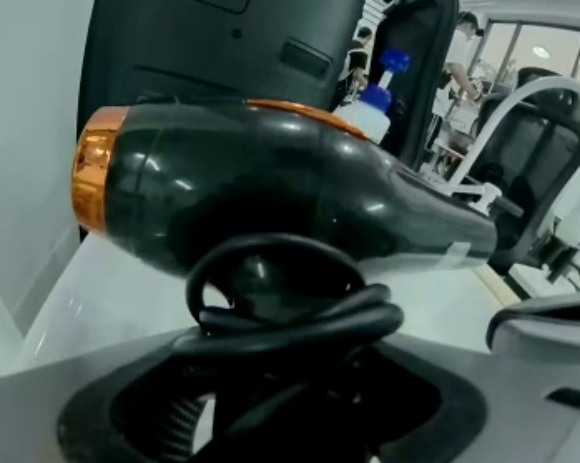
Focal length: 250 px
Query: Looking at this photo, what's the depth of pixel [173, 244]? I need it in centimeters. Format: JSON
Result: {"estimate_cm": 8.6}
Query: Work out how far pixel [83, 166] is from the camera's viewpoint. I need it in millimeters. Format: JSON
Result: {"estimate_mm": 76}
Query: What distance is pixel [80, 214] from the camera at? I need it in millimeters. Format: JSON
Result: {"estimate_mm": 83}
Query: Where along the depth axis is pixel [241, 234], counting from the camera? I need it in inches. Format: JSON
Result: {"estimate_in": 3.3}
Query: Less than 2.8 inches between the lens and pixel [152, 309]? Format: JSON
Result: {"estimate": false}
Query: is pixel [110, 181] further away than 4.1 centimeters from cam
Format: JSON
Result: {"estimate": true}
